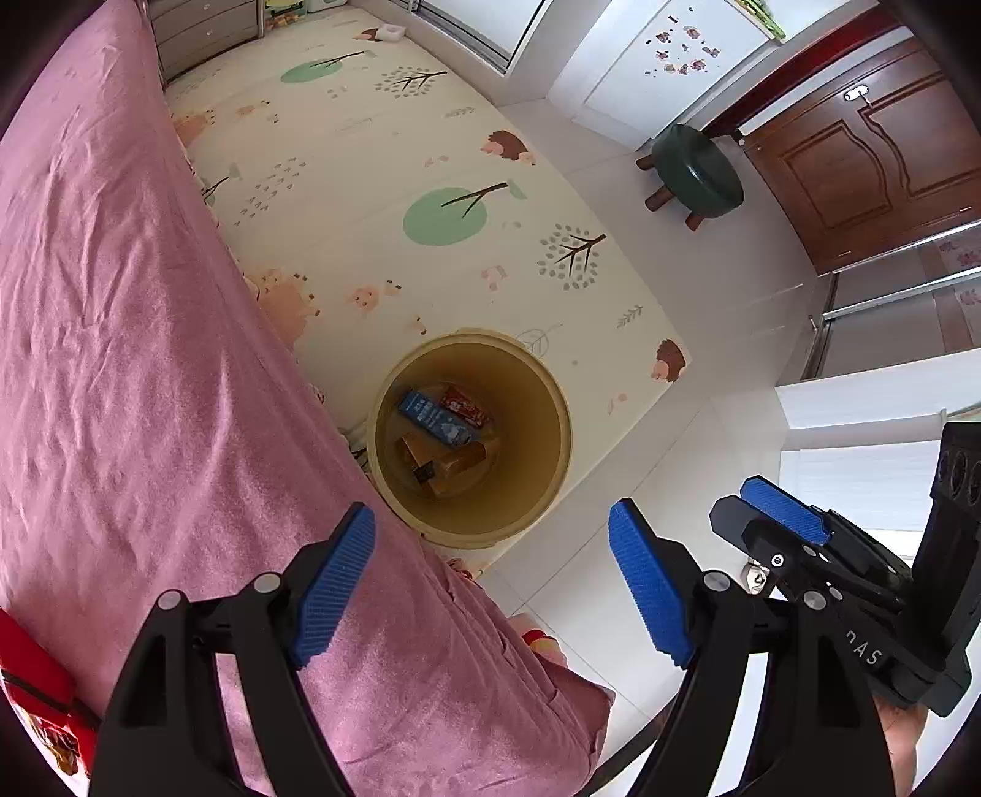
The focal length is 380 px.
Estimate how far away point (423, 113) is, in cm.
81.1
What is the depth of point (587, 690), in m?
0.34
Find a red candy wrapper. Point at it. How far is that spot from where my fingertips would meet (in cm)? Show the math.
Where the fingertips would meet: pixel (491, 507), depth ≈ 13.1 cm
Red candy wrapper: pixel (458, 402), depth ≈ 74.7 cm
Forward = object depth - fingertip depth = 74.7 - 13.1 = 61.6 cm
Right of the fingertips ≈ -6.7 cm
Down from the fingertips ≈ -4.9 cm
Total distance = √(forward² + right² + down²) = √(61.6² + (-6.7)² + (-4.9)²) = 62.2 cm
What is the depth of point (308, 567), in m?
0.08
